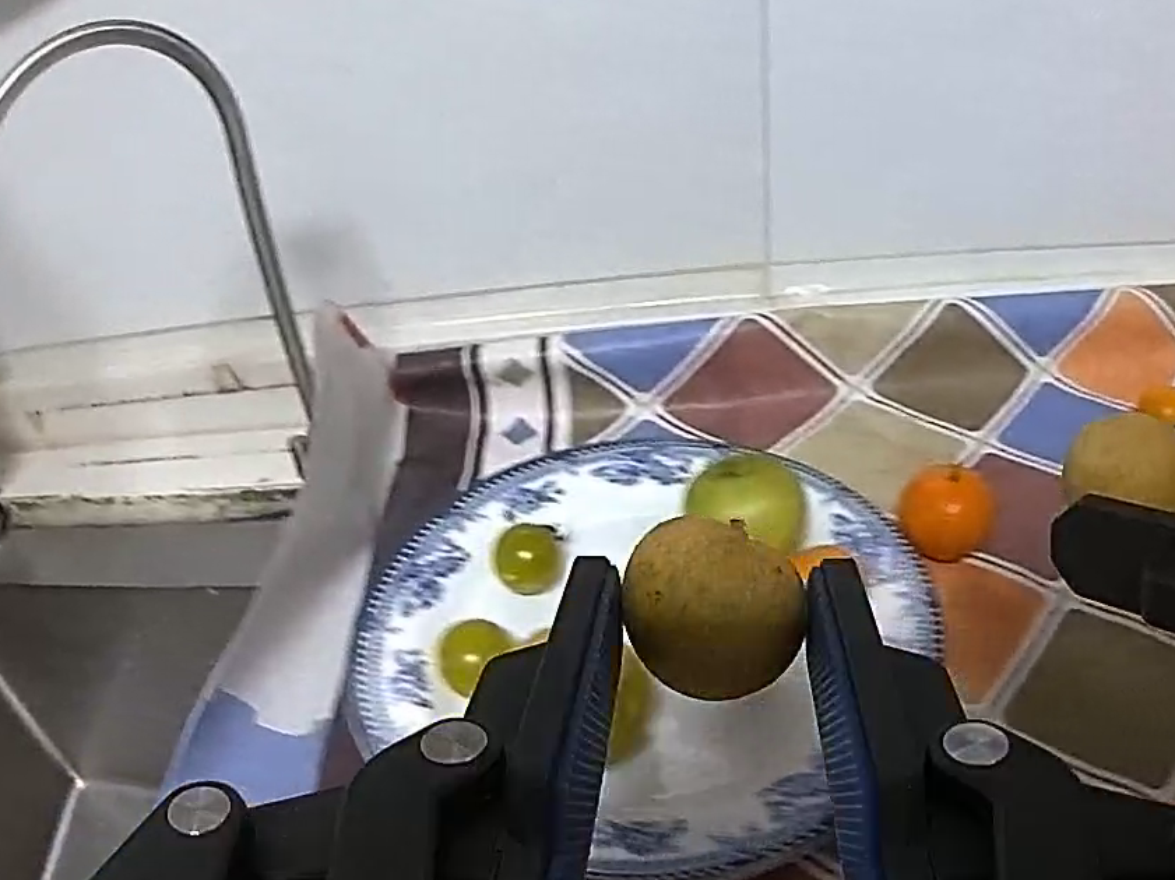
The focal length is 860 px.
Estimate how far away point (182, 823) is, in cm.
6.1
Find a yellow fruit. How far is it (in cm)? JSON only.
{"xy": [1137, 460], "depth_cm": 14.4}
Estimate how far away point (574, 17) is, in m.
0.375
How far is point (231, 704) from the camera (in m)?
0.271
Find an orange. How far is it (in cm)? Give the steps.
Position in the image: (943, 510)
Opposite edges: (908, 538), (986, 482)
Span in pixels = √((986 - 908)² + (538 - 482)²) = 96 px
True span ≈ 4.0 cm
Distance from the camera = focal length · true span / span in pixels = 860 · 4.0 / 96 = 35.8 cm
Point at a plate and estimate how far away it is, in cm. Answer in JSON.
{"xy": [718, 794], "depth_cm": 24.9}
